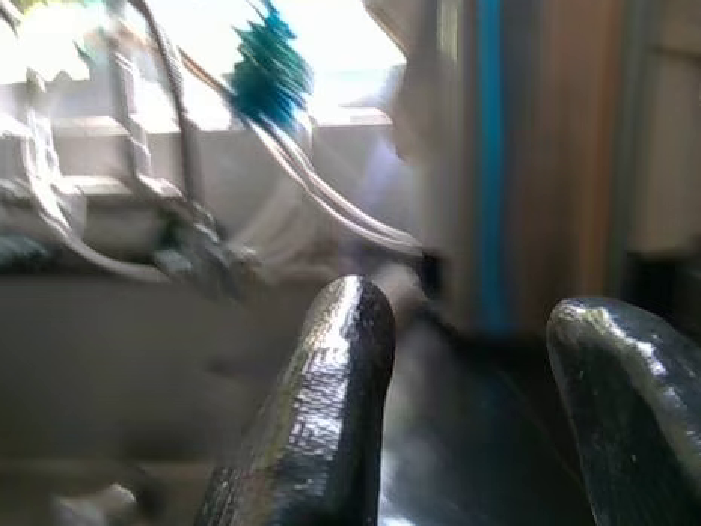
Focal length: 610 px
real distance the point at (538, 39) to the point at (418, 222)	7.2 inches
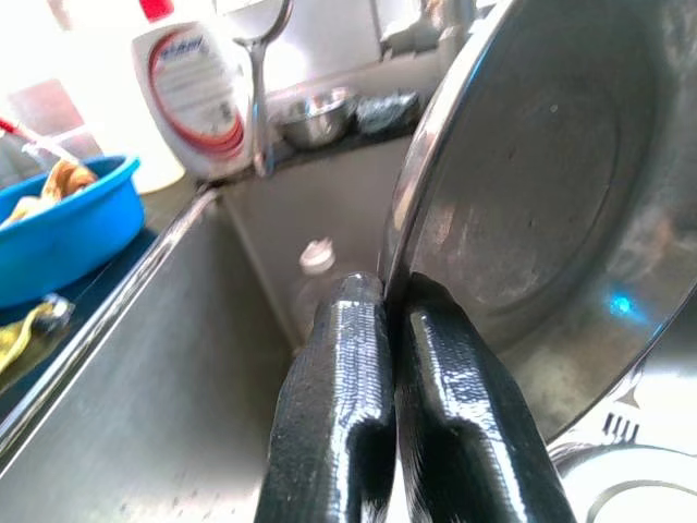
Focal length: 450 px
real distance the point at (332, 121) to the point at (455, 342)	14.0 inches
